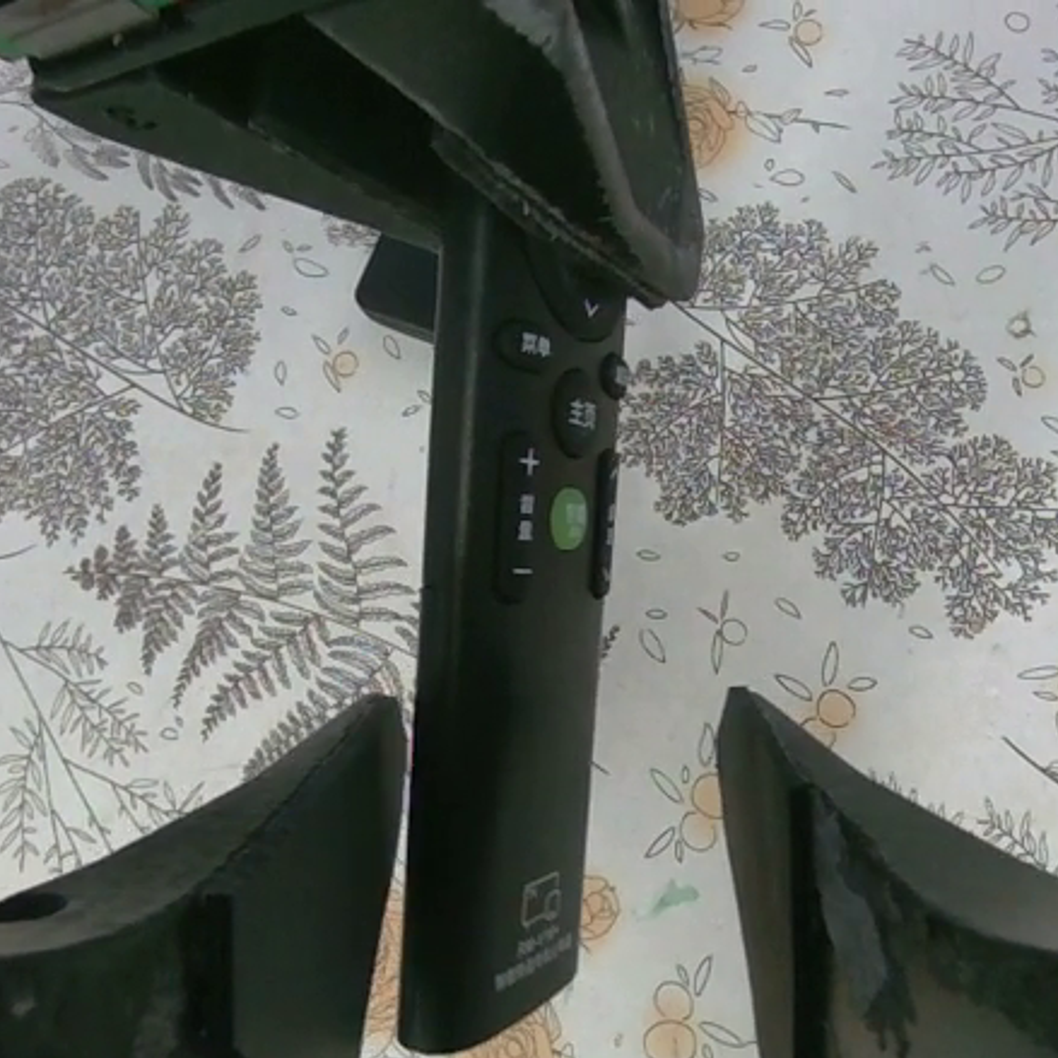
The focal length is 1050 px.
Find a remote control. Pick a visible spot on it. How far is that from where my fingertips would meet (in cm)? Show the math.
Where the fingertips would meet: pixel (558, 718), depth ≈ 14.9 cm
Remote control: pixel (529, 326), depth ≈ 13.3 cm
Ahead = object depth - fingertip depth = 13.3 - 14.9 = -1.6 cm
Right of the fingertips ≈ -0.4 cm
Down from the fingertips ≈ -5.2 cm
Straight-line distance = sqrt(ahead^2 + right^2 + down^2) = sqrt((-1.6)^2 + (-0.4)^2 + (-5.2)^2) = 5.5 cm
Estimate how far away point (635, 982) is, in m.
0.258
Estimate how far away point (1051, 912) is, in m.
0.072
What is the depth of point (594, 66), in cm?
11.6
